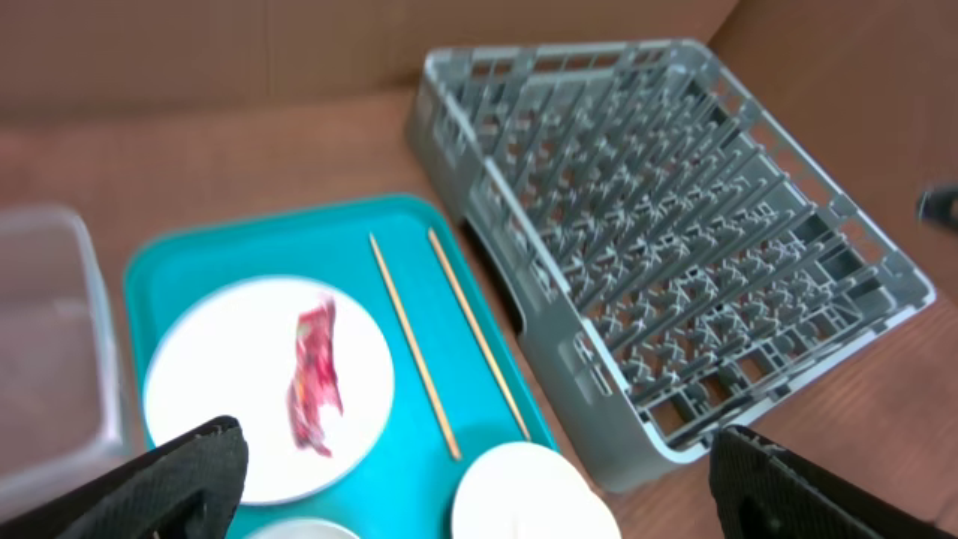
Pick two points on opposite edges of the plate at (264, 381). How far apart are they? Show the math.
Actual size ≈ 18.6 cm
Edges: (181, 319), (368, 451)
Size in the image = √((368 - 181)² + (451 - 319)²) = 229 px
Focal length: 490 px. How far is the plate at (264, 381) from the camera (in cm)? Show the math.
Depth = focal length · actual size / size in the image = 490 · 18.6 / 229 = 39.8 cm
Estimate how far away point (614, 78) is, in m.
0.71
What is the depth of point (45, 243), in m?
0.34
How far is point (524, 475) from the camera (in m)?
0.40
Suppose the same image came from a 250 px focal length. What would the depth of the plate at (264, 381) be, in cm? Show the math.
Depth = focal length · actual size / size in the image = 250 · 18.6 / 229 = 20.3 cm
